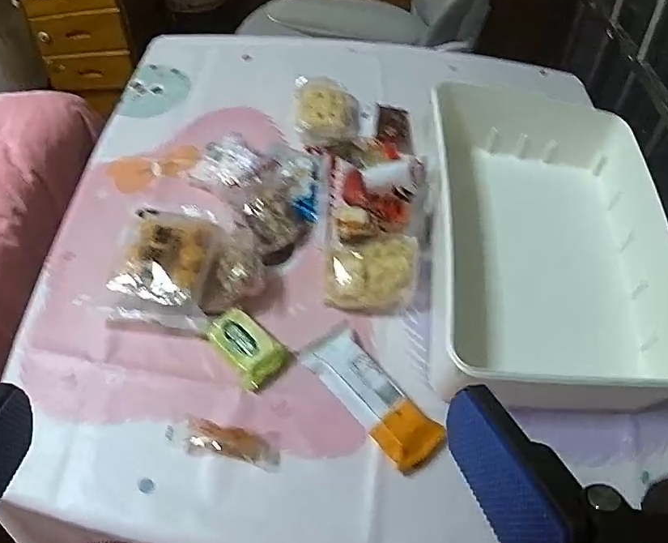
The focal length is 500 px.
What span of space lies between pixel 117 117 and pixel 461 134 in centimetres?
42.6

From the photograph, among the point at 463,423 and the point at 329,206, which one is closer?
the point at 463,423

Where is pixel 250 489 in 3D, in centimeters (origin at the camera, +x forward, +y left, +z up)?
(35.9, 5.9, -17.0)

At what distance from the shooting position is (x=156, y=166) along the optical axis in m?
0.531

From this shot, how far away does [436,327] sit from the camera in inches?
16.43

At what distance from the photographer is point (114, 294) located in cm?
44.0

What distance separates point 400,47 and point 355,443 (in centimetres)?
56.2

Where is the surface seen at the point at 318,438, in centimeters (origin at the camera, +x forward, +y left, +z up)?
(38.6, 0.9, -13.3)

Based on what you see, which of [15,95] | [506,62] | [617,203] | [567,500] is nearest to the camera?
[567,500]

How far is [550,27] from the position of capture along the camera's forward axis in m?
0.957

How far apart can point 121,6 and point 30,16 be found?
32.0 centimetres

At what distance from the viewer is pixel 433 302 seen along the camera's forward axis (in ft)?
1.476

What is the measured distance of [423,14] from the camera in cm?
89.2

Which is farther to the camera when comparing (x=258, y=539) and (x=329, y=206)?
(x=329, y=206)

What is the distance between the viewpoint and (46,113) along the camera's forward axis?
2.458 feet

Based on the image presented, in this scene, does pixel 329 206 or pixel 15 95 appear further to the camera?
pixel 15 95

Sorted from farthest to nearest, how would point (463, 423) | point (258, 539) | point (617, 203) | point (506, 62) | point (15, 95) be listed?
point (15, 95) > point (506, 62) > point (617, 203) > point (258, 539) > point (463, 423)

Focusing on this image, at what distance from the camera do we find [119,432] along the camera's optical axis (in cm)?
37.1

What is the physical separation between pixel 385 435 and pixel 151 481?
0.188 metres

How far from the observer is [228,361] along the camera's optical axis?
412 millimetres

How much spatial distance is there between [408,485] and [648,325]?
0.962 ft

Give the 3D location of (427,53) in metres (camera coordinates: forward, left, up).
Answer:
(0.687, -0.150, 0.316)

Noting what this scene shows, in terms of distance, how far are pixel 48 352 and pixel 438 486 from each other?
36.0cm
